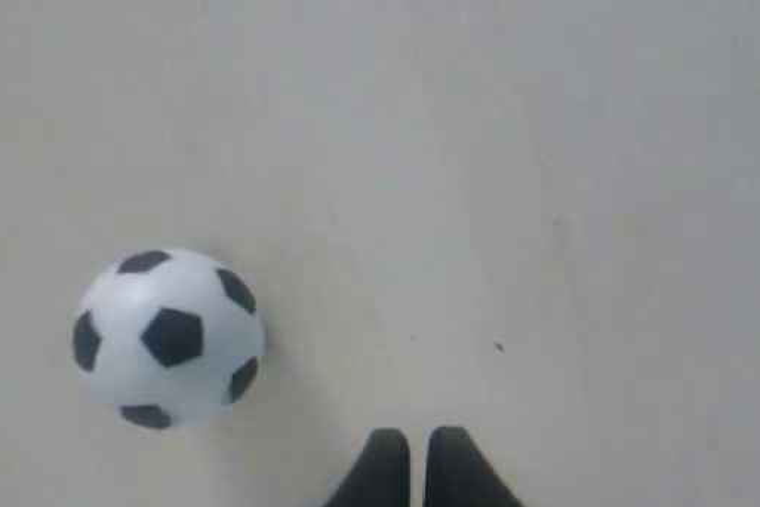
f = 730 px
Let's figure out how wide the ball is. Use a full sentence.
The estimated width of the ball is 0.034m.
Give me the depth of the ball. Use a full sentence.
As far as I can tell, the ball is 0.131m from the camera.
